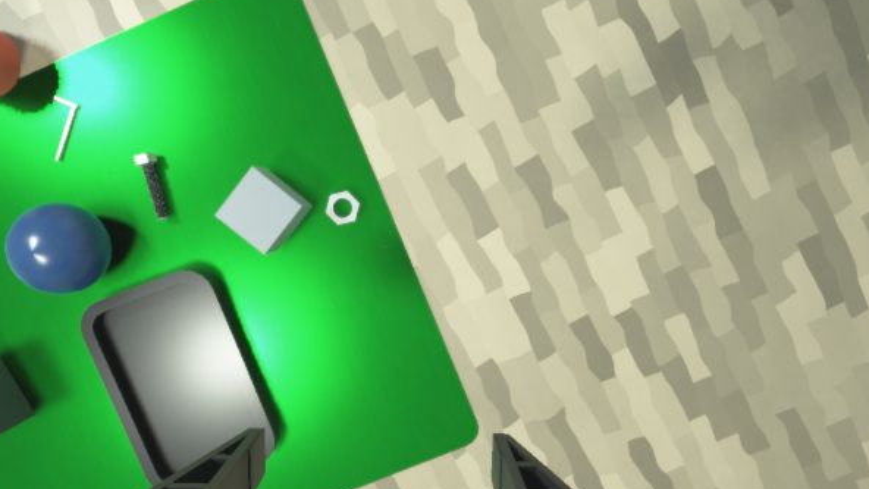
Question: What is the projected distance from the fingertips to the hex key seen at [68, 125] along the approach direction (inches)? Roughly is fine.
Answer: About 10 inches.

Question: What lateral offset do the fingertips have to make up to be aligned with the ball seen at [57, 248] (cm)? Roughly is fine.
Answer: Approximately 20 centimetres to the left.

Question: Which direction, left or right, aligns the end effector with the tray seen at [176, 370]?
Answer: From what I can see, left.

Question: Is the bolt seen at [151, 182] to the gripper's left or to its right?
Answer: I'd say left.

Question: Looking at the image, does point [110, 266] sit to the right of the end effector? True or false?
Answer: false

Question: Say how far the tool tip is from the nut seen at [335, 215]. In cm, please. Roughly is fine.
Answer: 25 centimetres in a straight line.

